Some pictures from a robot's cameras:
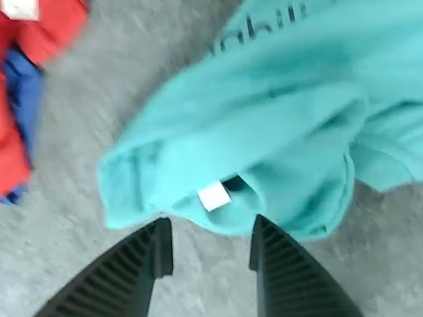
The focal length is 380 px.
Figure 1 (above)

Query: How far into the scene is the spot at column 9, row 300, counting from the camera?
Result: 0.253 m
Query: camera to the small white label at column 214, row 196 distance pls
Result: 0.184 m
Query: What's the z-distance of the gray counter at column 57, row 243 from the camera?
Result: 0.238 m
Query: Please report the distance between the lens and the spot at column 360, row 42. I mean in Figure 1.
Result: 0.188 m
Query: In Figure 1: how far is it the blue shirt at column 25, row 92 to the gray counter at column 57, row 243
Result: 0.097 m
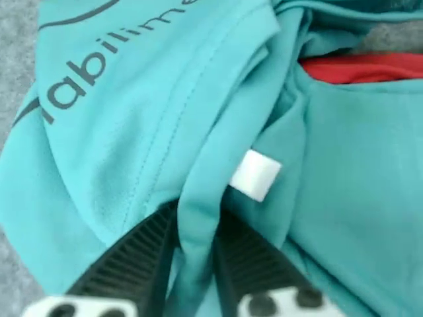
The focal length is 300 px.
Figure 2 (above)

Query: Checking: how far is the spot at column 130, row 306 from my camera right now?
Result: 0.073 m
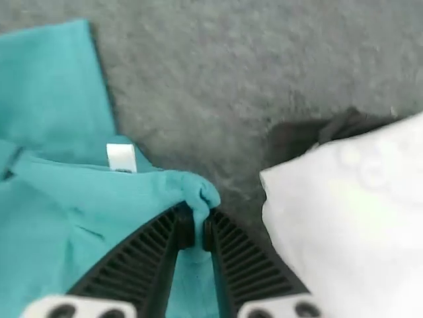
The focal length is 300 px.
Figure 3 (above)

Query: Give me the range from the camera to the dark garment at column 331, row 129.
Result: 0.218 m
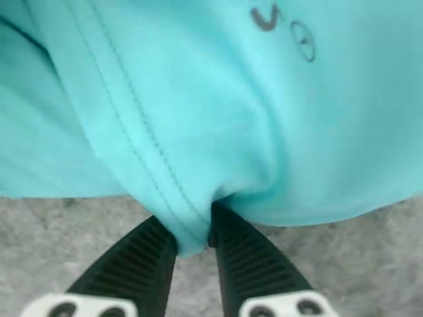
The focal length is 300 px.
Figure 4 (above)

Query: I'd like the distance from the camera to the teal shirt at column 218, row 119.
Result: 0.100 m
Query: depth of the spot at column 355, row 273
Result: 0.136 m
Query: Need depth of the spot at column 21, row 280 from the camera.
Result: 0.126 m
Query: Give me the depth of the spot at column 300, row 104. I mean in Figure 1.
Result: 0.167 m
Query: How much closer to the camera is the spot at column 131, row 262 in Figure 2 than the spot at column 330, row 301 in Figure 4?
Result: 0.047 m
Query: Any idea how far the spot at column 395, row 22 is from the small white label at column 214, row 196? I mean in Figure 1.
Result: 0.117 m
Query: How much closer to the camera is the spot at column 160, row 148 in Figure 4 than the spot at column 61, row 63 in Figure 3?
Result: 0.107 m
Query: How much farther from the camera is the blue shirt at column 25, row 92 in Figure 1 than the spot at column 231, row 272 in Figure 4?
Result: 0.115 m
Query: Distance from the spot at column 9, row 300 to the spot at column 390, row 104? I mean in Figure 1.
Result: 0.268 m
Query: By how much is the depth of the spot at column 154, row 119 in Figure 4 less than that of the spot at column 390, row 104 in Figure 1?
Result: 0.105 m
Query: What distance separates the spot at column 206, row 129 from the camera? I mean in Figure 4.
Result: 0.099 m
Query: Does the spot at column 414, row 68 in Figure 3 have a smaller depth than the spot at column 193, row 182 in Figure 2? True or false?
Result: False
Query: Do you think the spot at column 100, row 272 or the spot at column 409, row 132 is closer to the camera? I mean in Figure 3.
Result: The spot at column 100, row 272
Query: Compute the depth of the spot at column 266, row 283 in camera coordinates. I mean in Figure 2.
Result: 0.085 m
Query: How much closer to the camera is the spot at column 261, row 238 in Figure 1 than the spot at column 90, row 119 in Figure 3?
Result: 0.074 m
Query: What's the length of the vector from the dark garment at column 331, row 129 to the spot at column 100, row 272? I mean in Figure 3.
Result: 0.185 m
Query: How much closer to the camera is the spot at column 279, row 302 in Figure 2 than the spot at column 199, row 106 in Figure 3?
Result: 0.155 m
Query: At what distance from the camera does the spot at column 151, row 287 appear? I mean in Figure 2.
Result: 0.085 m
